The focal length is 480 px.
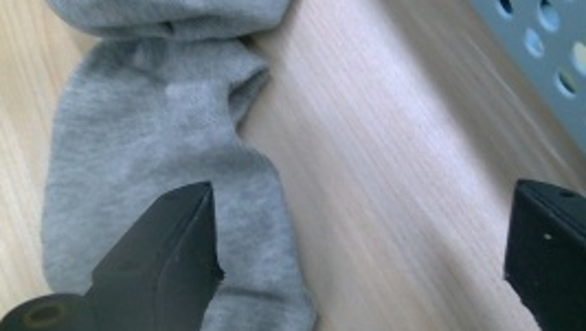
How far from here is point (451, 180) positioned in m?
0.154

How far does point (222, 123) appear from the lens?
0.136m

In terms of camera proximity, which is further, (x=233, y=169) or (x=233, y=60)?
(x=233, y=60)

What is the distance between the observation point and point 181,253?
8.1 centimetres

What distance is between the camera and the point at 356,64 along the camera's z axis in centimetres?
17.1

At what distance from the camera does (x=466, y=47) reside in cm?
16.4

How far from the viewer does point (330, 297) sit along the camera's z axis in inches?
6.04

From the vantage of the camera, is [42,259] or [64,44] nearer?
[42,259]

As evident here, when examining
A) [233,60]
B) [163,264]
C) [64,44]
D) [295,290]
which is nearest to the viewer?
[163,264]

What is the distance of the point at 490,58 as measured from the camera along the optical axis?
0.161 metres

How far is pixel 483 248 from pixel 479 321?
0.073 feet

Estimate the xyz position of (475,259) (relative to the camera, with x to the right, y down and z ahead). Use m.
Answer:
(0.058, 0.030, 0.147)

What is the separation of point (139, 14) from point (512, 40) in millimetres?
127

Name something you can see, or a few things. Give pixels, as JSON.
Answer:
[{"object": "grey sock", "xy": [172, 119]}]

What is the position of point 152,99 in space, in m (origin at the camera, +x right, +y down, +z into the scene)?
(-0.051, -0.024, 0.177)

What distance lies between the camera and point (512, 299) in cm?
14.1

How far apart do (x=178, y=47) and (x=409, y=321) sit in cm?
12.5

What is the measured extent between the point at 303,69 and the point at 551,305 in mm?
118
